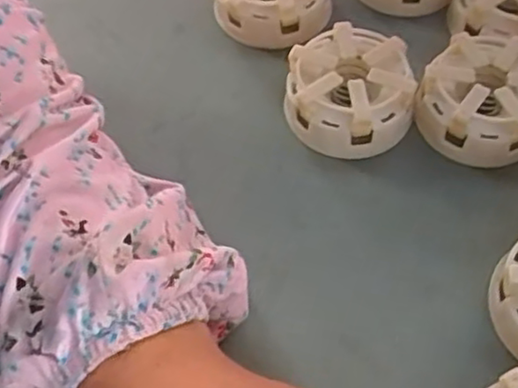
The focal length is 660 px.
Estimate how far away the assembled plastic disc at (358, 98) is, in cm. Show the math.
Edges: (347, 21), (347, 159)
Actual size ≈ 7.2 cm
Size in pixels = 159 - 21 = 138 px
Distance from the camera = focal length × actual size / size in pixels = 660 × 7.2 / 138 = 34.4 cm
